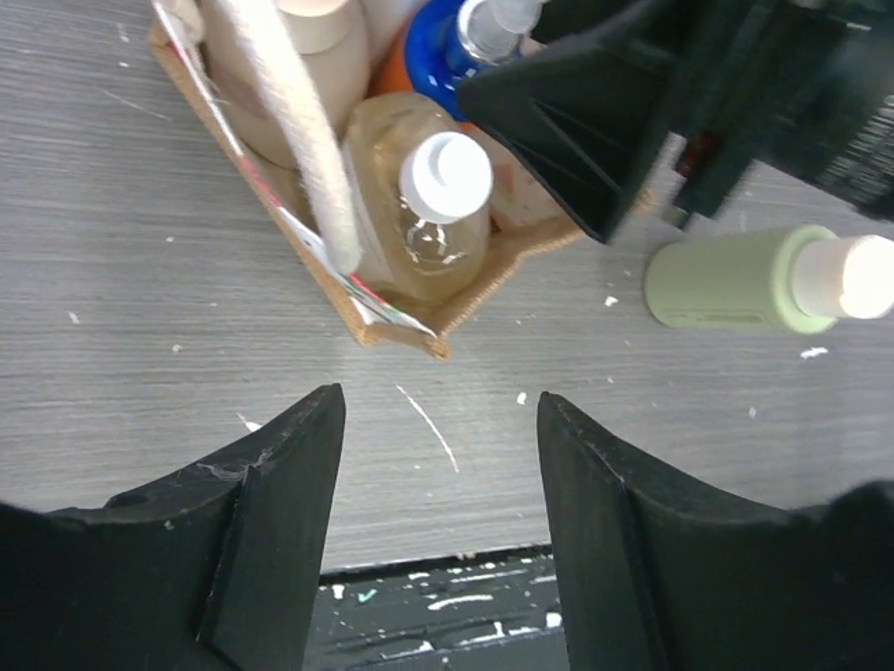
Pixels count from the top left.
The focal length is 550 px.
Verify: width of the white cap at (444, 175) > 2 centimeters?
yep

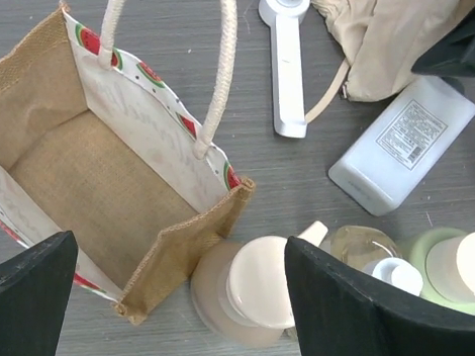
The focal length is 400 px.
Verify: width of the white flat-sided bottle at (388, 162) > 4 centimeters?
yep

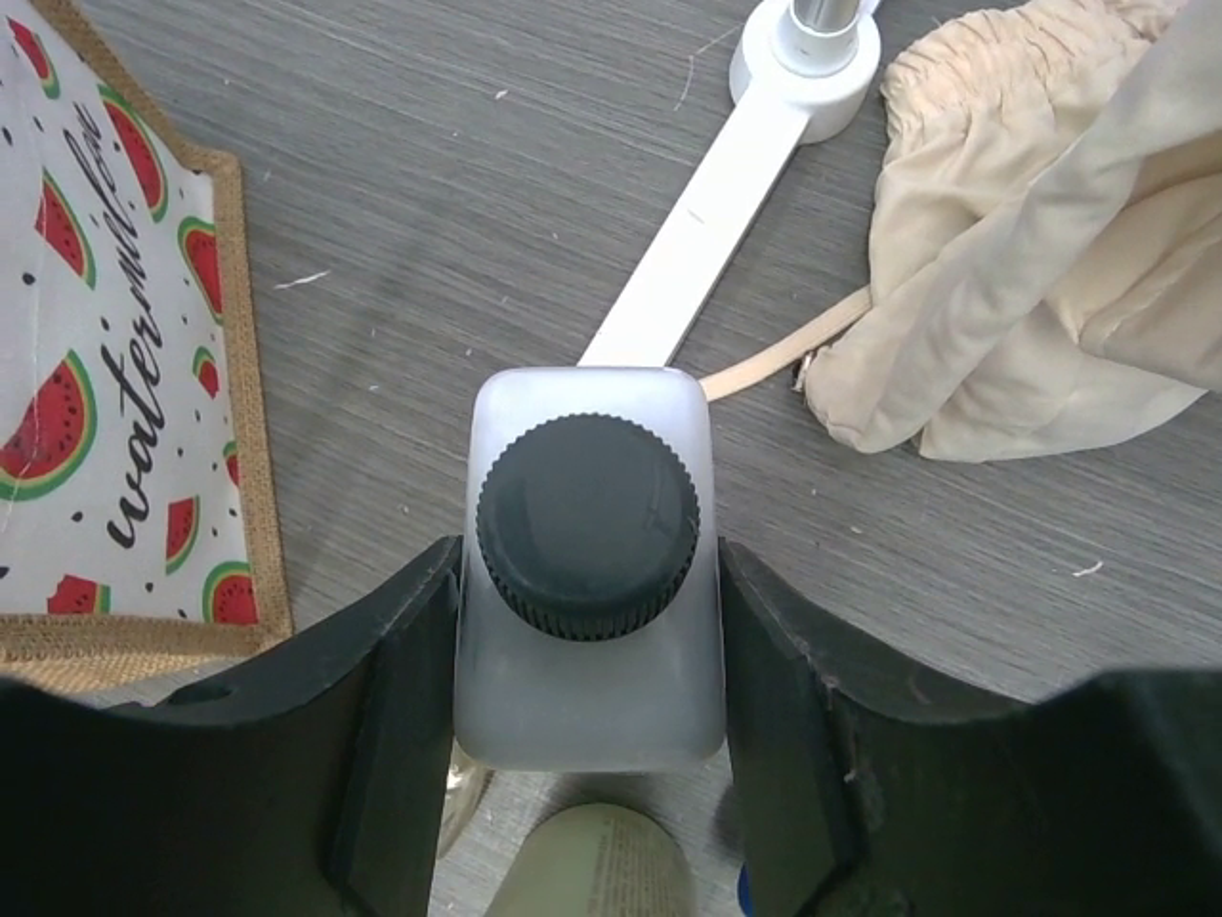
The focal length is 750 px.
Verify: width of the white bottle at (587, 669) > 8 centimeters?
nope

